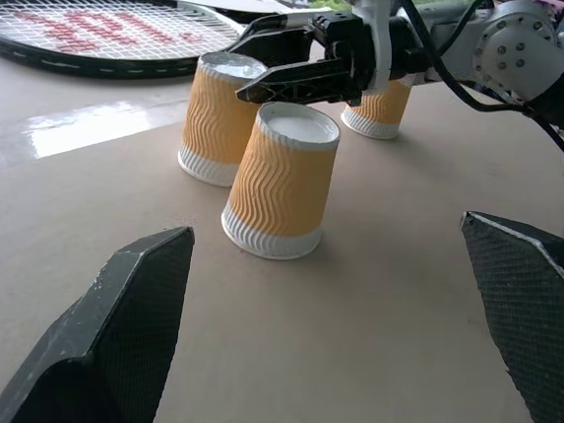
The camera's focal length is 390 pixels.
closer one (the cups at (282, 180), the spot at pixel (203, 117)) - The cups at (282, 180).
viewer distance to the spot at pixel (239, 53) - 0.32 m.
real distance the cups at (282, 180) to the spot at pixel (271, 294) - 0.07 m.
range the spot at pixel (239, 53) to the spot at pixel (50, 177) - 0.17 m.
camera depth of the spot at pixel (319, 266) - 0.26 m.
